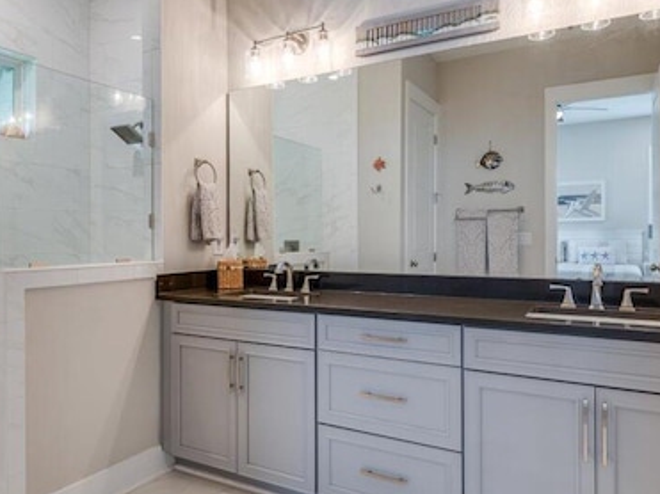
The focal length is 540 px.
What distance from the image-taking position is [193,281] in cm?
303

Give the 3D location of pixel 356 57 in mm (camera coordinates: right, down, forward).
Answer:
(140, -1022, 2899)

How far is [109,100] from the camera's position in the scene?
268cm

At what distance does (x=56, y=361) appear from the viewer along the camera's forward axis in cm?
230

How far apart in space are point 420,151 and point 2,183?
6.24 feet

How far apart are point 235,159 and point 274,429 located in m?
1.61

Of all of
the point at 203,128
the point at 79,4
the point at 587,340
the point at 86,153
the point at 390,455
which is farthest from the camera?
the point at 79,4

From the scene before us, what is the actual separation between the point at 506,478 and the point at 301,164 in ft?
6.18

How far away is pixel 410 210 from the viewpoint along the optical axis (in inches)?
107

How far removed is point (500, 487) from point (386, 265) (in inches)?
46.1

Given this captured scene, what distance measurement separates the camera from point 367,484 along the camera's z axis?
87.6 inches

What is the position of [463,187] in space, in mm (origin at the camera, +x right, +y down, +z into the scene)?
(628, -285, 2590)

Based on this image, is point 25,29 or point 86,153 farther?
point 25,29

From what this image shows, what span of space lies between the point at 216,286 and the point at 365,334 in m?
1.24

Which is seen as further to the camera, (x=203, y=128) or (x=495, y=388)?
(x=203, y=128)

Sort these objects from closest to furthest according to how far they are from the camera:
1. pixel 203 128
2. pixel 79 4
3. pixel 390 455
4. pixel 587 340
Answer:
pixel 587 340 → pixel 390 455 → pixel 203 128 → pixel 79 4

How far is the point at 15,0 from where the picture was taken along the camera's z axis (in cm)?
332

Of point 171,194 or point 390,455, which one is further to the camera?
point 171,194

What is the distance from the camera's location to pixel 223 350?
102 inches

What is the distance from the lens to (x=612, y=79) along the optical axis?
2313 millimetres

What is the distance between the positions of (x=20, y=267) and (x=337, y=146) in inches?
65.4

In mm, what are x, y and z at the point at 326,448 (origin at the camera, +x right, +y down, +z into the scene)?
(-19, 857, 2322)

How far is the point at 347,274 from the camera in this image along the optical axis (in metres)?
2.91
